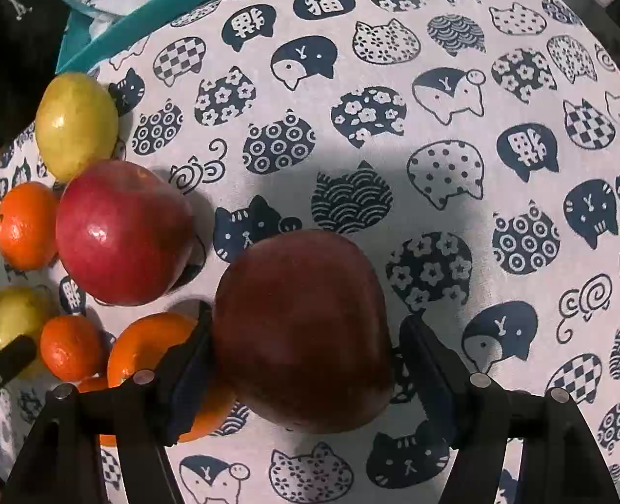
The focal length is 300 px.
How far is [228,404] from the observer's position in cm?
11.3

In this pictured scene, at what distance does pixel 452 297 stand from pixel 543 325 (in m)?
0.05

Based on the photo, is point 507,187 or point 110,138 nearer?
point 507,187

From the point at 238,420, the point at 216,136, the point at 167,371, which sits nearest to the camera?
the point at 167,371

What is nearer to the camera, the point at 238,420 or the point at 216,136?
the point at 238,420

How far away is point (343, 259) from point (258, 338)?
1.38 inches

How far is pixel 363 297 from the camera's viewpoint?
0.286 feet

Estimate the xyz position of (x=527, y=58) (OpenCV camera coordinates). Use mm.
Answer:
(134, -117, 119)

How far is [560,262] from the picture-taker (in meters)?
0.11

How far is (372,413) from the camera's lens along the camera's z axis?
3.53 inches

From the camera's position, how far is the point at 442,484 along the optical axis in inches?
4.26

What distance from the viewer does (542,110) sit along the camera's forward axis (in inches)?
4.66

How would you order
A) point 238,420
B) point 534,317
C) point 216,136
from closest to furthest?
1. point 534,317
2. point 238,420
3. point 216,136

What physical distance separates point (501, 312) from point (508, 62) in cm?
14.7

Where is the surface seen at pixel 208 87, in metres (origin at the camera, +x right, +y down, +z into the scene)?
(-0.065, -0.103, 0.162)

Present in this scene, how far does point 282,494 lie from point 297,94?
220 mm

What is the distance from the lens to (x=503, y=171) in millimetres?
129

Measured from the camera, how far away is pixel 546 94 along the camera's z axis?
0.12 meters

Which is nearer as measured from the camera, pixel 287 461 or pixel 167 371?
pixel 167 371

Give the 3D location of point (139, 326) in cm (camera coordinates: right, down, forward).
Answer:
(-7.6, 3.4, 11.6)

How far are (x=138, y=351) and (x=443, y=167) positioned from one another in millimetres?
166

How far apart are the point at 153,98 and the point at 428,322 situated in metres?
0.22

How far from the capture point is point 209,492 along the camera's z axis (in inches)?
5.01
